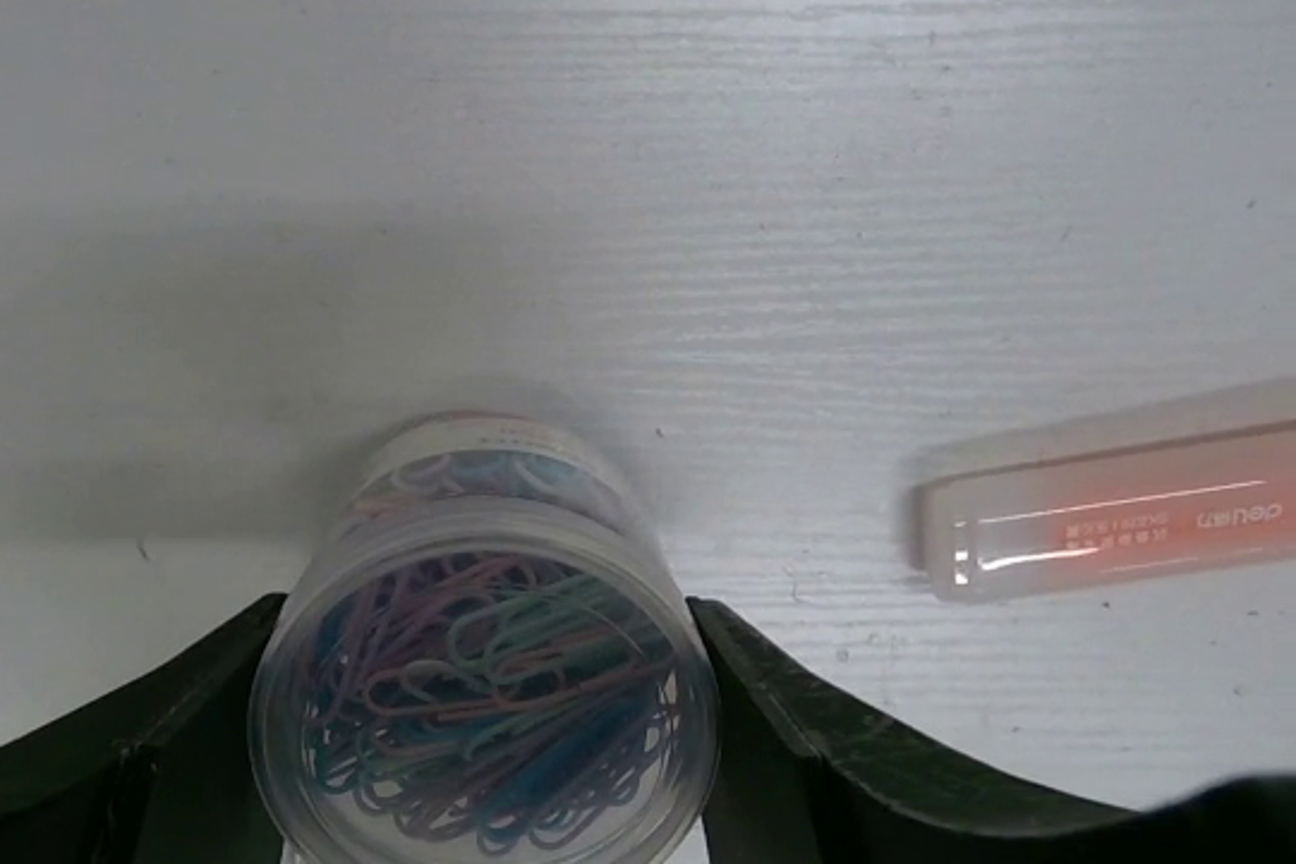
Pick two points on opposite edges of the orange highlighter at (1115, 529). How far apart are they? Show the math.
Real span ≈ 2.2 cm
Endpoints: (1104, 455), (1123, 578)
Span in pixels = sqrt((1123 - 1104)^2 + (578 - 455)^2) = 124 px
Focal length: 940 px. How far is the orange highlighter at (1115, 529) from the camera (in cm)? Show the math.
Depth = focal length * real span / span in pixels = 940 * 2.2 / 124 = 16.7 cm
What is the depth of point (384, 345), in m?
0.157
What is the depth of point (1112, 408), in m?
0.163
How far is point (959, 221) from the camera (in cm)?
15.2
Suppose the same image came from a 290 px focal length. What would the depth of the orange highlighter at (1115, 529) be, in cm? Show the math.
Depth = focal length * real span / span in pixels = 290 * 2.2 / 124 = 5.1 cm
